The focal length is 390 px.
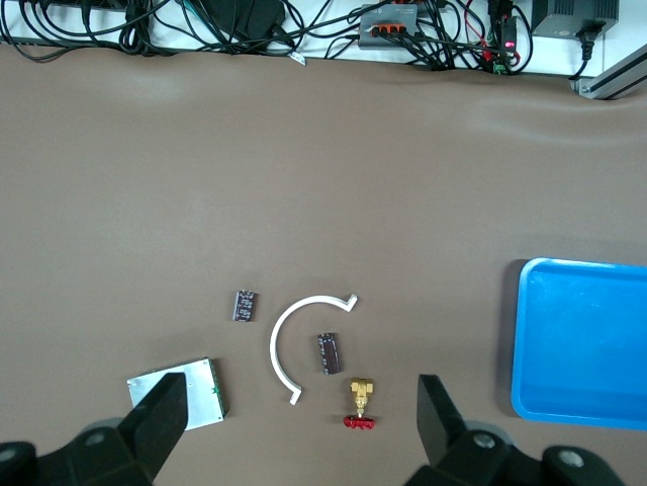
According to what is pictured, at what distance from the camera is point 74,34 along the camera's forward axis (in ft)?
2.141

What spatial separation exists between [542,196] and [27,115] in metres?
0.886

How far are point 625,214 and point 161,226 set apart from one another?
2.616 ft

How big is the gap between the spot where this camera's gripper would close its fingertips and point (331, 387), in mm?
512

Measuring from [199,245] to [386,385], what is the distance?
38.8 centimetres

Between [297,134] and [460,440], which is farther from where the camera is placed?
[297,134]

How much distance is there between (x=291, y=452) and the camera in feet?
2.099

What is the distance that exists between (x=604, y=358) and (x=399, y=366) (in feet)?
1.145

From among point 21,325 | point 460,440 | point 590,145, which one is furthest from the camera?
point 590,145

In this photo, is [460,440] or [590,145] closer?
[460,440]

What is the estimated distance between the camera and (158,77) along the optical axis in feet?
2.180

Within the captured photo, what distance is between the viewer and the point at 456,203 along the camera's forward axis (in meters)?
0.669

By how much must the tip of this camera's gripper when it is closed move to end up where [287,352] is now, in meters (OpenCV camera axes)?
(-0.054, 0.112, 0.484)

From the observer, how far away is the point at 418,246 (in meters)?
0.663

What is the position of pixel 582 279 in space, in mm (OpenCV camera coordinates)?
(438, 56, 664)

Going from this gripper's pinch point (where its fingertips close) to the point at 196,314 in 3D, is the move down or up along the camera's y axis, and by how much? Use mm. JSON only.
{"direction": "down", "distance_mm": 48}

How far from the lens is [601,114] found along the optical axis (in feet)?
2.251

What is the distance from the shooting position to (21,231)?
25.31 inches

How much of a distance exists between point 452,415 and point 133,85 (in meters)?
0.732

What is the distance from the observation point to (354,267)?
2.159 ft

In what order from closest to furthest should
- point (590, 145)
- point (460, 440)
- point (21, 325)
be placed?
point (460, 440), point (21, 325), point (590, 145)

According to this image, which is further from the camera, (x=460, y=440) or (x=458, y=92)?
(x=458, y=92)

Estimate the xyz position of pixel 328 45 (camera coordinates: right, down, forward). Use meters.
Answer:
(0.002, -0.352, 0.679)

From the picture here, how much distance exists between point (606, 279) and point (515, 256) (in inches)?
6.36

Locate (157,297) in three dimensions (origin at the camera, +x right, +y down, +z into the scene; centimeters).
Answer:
(-28.0, 8.2, 64.6)

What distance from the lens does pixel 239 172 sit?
660mm

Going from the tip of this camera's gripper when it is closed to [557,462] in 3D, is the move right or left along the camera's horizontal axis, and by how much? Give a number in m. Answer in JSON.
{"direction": "right", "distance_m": 0.066}
